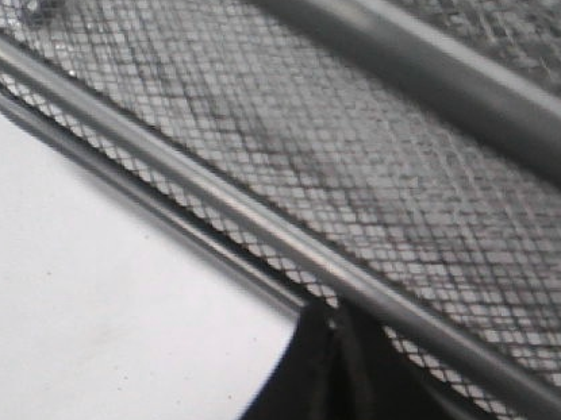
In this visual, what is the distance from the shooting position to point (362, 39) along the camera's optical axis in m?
0.082

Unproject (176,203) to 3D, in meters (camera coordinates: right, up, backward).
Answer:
(-0.026, 0.002, -0.172)

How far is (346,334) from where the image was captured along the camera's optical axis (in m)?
0.099

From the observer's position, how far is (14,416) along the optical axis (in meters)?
0.208

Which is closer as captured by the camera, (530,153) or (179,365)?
(530,153)

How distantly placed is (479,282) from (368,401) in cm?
12.7

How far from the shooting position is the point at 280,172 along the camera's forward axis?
0.704 ft

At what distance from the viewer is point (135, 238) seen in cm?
21.8

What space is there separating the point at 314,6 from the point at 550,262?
0.145m

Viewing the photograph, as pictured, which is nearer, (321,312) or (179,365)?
(321,312)

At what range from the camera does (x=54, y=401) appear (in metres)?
0.208

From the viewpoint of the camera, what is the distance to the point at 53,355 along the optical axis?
0.211 metres

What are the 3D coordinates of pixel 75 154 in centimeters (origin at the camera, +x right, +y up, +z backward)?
(-5.1, 1.4, -17.0)

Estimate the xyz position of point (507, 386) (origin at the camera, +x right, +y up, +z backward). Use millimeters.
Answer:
(37, -29, -108)

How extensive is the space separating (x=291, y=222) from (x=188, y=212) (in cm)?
5.7

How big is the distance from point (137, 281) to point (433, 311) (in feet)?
0.408

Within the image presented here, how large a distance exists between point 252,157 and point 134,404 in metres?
0.082

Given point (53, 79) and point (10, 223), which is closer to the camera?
point (53, 79)

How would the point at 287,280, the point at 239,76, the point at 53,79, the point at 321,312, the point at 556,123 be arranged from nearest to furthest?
the point at 556,123, the point at 321,312, the point at 53,79, the point at 287,280, the point at 239,76

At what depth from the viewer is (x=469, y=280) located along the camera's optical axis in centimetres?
19.9

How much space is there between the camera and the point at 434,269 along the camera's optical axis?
0.660 feet

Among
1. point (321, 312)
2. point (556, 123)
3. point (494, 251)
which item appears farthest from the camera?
point (494, 251)

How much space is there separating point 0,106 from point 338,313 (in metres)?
0.116
